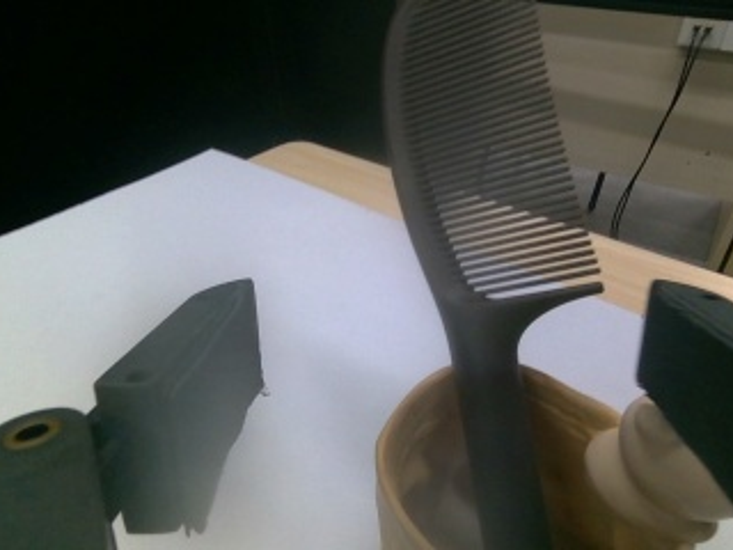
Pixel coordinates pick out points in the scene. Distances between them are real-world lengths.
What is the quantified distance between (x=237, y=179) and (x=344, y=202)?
0.10 metres

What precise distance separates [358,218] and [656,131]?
1.12 meters

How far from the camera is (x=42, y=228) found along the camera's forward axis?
38.3 centimetres

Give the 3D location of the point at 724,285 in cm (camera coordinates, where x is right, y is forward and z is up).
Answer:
(23.8, 31.1, -0.7)

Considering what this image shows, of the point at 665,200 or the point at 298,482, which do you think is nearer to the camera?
the point at 298,482

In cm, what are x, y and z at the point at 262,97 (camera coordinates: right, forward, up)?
(-24.9, 122.2, 42.9)

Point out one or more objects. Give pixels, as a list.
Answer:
- black comb [493,207]

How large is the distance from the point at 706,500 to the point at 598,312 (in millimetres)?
185

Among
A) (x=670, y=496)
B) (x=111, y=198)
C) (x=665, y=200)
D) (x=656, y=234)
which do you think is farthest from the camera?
(x=665, y=200)

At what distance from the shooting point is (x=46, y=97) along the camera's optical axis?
0.86 meters

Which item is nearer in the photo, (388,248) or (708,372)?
(708,372)

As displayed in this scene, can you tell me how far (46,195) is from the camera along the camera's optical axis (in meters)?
0.90

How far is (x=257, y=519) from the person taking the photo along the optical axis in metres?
0.19

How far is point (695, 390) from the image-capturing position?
76 mm

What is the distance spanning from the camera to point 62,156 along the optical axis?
905 millimetres

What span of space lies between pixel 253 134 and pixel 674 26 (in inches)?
39.07

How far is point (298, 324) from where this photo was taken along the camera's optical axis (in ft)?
0.92

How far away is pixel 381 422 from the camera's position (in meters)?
0.22
